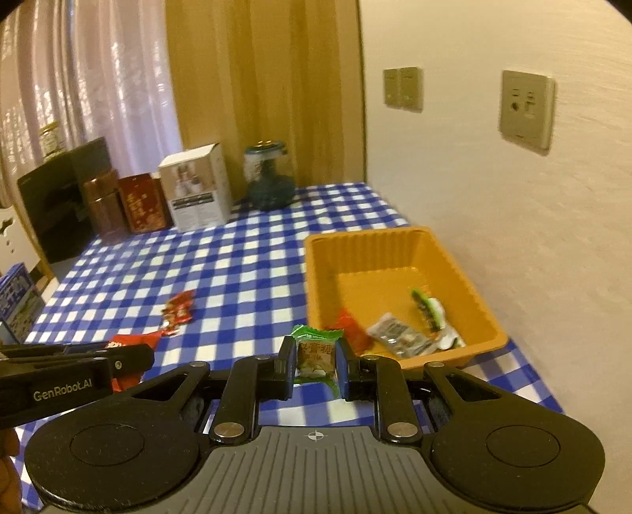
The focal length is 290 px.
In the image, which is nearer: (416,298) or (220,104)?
(416,298)

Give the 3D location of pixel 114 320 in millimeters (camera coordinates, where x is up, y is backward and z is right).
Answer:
(-82, -428, -352)

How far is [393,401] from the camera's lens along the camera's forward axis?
0.068 meters

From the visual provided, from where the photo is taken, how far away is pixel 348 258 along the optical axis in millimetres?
477

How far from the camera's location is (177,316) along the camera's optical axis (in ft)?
1.387

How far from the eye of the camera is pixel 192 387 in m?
0.071

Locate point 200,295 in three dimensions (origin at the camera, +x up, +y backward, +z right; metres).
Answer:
(-0.037, -0.473, -0.194)

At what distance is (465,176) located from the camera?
392 mm

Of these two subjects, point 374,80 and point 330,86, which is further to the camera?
point 330,86

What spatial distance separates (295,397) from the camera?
30.8 cm

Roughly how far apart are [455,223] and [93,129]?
1.828 metres

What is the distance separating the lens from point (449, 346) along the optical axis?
0.310 metres

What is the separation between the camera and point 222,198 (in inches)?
26.66

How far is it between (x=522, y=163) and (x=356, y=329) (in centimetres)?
28.7

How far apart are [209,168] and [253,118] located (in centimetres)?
20.2

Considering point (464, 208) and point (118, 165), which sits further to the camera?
point (118, 165)

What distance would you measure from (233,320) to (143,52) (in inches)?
62.43

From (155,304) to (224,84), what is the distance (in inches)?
21.82

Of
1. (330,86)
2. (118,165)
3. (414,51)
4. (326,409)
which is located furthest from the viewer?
(118,165)

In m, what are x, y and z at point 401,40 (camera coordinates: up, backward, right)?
(0.464, -0.432, 0.172)

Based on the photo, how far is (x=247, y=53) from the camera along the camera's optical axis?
0.574m

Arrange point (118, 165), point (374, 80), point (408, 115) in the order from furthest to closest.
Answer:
1. point (118, 165)
2. point (374, 80)
3. point (408, 115)
